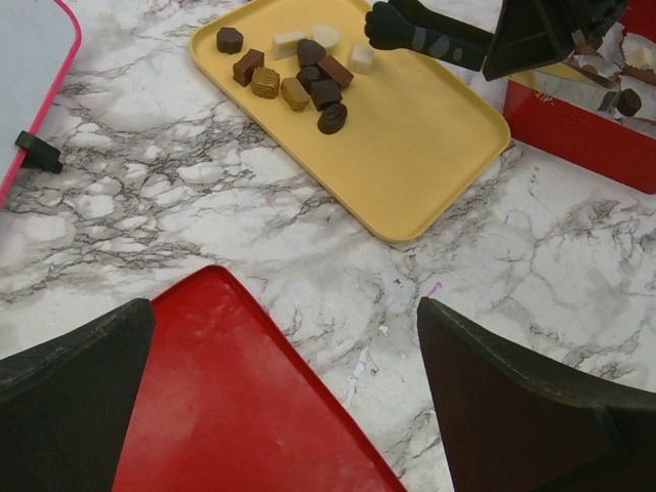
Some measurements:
If this photo were cut into a left photo and a right photo, which one, right or left, would the red box at (552, 125) mostly fit into? Answer: right
To set a cup down right next to the red box at (552, 125), which side of the image should it go on, right or left? Answer: right
